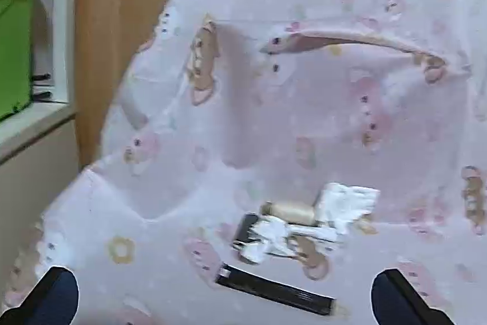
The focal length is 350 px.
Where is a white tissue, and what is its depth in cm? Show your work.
Location: (341, 206)
Edge pixels: (336, 229), (351, 186)
Size in pixels = √((351 − 336)² + (229 − 186)²) = 46 px
Real size ≈ 4.9 cm
Distance from the camera = focal length × real size / size in pixels = 350 × 4.9 / 46 = 37.3 cm
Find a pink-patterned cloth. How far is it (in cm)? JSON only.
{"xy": [306, 58], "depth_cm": 34.0}
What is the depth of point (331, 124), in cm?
35.1
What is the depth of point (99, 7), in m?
0.72
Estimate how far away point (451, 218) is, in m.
0.39
